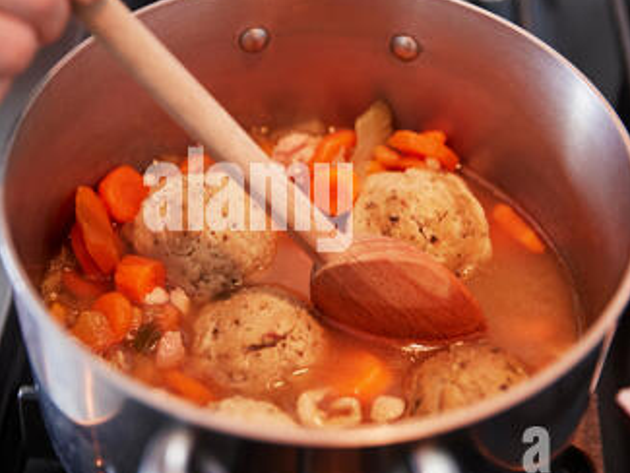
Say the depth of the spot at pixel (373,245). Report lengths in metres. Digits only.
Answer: 0.55
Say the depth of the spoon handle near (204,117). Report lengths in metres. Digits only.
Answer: 0.50
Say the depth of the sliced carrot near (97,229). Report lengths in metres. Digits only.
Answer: 0.60
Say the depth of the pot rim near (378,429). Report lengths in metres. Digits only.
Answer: 0.43
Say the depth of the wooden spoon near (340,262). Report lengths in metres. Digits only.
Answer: 0.54
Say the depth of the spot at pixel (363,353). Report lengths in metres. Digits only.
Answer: 0.57
